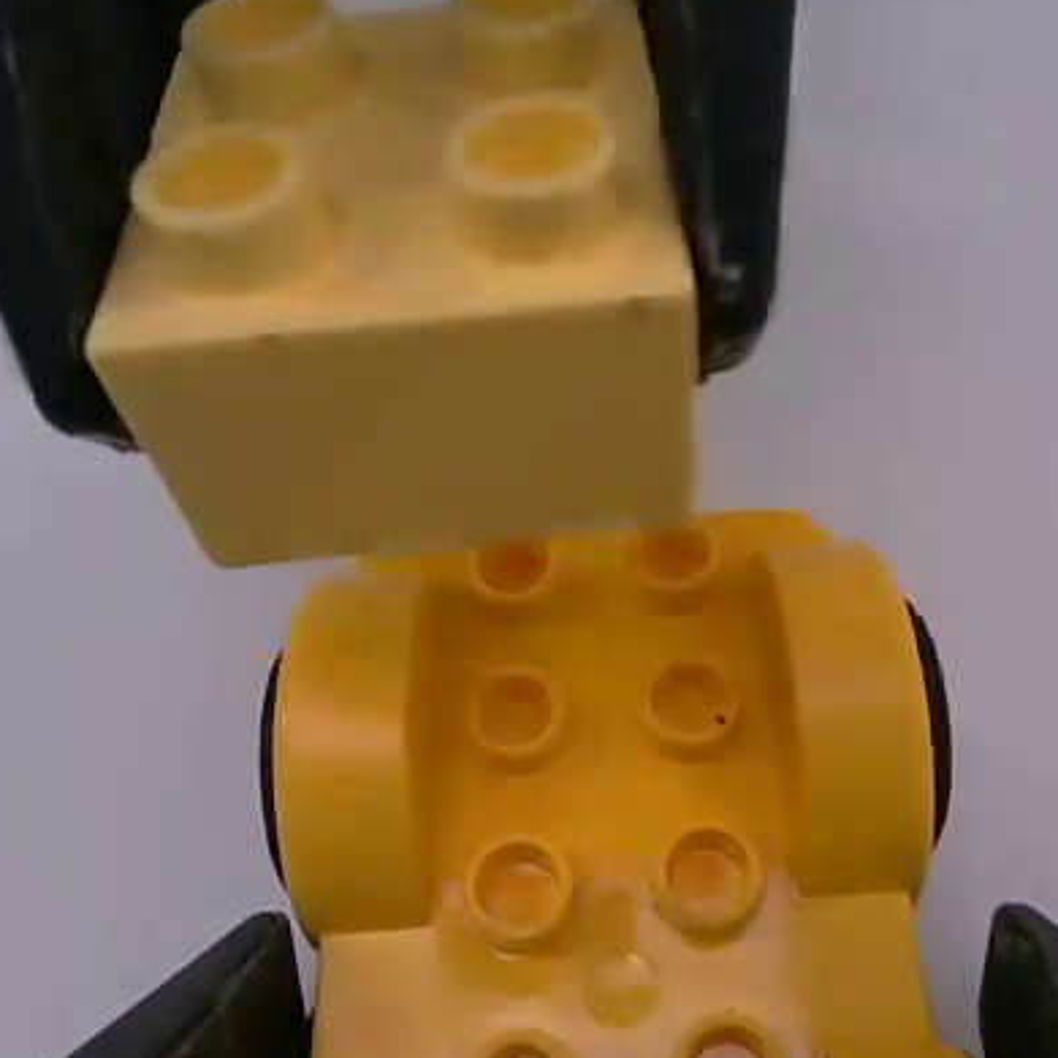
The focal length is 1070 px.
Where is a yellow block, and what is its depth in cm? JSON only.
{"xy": [400, 313], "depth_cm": 5.9}
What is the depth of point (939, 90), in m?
0.188
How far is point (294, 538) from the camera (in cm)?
7.0
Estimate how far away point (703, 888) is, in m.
0.092
